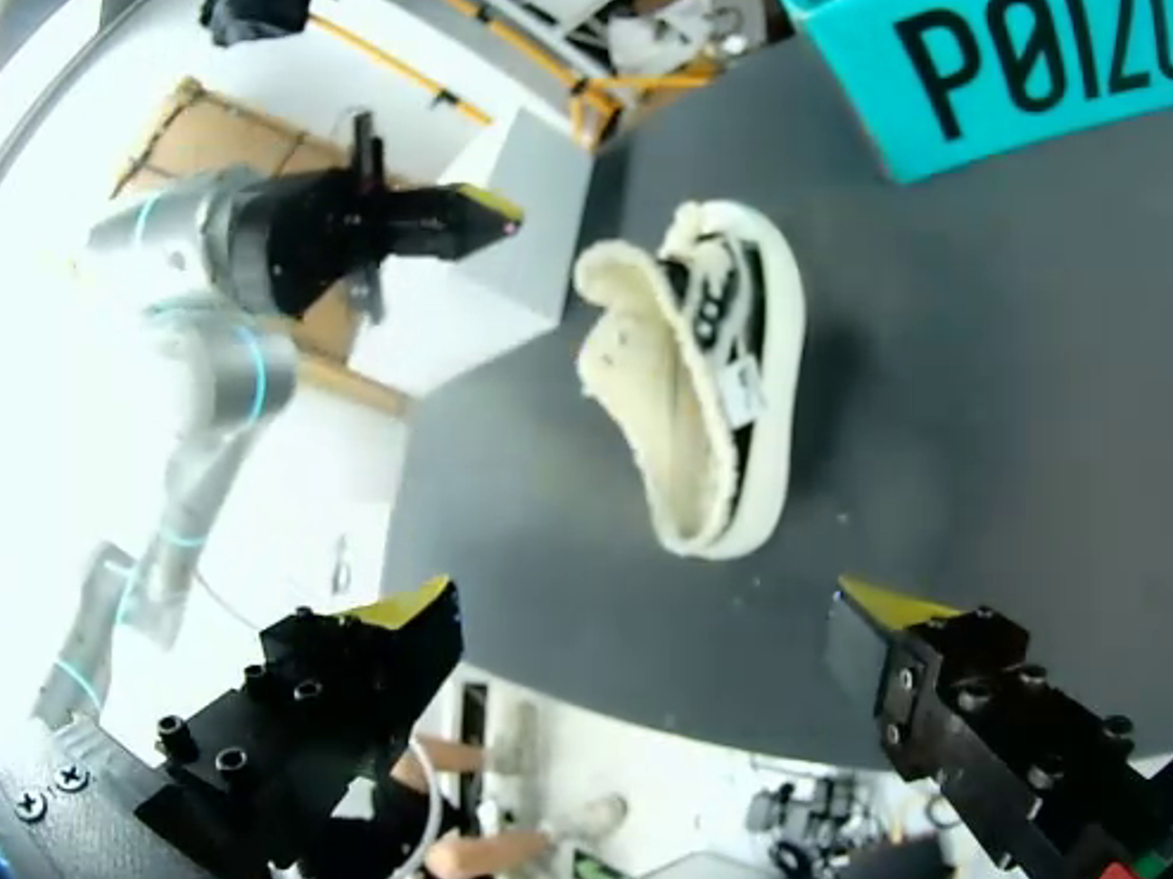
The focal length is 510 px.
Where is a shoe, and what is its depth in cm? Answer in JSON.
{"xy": [706, 374], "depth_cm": 26.4}
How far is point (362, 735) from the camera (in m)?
0.06
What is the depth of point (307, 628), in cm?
6.9
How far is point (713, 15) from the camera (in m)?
1.41
